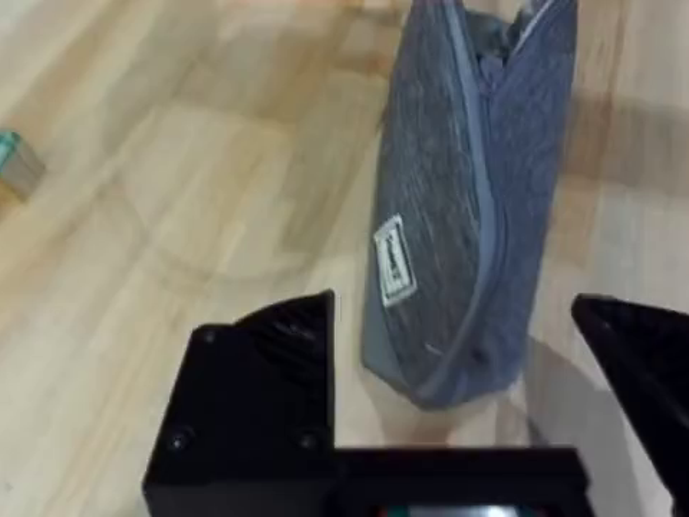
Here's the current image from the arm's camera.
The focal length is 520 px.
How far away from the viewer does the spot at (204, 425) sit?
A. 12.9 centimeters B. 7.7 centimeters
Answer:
A.
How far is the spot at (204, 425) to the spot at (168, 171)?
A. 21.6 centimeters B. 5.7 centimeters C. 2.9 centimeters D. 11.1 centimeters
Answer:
A.
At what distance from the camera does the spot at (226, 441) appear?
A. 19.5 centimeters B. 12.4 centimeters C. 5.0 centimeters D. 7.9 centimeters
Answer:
B.
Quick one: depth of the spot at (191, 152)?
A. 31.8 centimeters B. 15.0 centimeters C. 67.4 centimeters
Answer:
A.
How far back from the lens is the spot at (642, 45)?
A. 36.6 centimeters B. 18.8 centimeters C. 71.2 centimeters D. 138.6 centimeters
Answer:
A.
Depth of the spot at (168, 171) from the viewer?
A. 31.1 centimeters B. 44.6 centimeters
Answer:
A.
